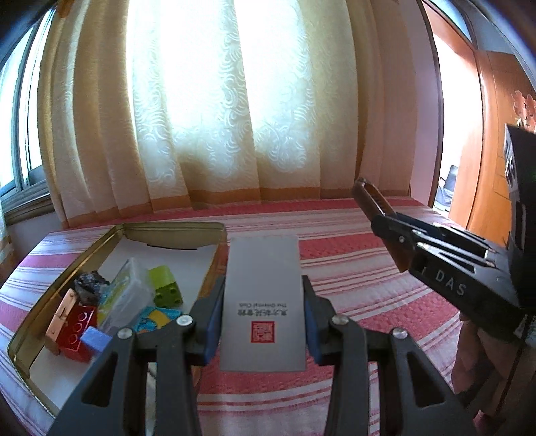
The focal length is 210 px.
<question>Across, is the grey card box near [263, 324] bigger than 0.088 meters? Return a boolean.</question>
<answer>false</answer>
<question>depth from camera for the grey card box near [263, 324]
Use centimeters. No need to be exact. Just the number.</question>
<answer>9</answer>
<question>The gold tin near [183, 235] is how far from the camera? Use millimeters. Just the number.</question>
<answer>286</answer>
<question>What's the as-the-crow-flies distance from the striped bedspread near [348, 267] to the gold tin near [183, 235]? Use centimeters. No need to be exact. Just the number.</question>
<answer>24</answer>
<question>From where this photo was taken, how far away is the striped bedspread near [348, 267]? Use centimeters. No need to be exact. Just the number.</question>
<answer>27</answer>
